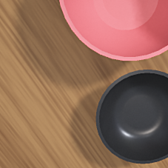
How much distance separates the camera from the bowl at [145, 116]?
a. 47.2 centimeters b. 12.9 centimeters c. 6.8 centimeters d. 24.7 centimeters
d. 24.7 centimeters
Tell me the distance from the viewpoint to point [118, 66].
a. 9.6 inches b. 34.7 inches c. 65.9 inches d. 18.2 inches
a. 9.6 inches
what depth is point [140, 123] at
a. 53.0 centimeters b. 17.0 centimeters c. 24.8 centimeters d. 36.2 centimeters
c. 24.8 centimeters
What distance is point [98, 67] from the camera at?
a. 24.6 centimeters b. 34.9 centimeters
a. 24.6 centimeters
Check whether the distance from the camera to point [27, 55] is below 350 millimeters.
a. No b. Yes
b. Yes
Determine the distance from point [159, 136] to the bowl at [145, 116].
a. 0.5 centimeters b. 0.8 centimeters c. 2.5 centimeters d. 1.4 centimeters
c. 2.5 centimeters
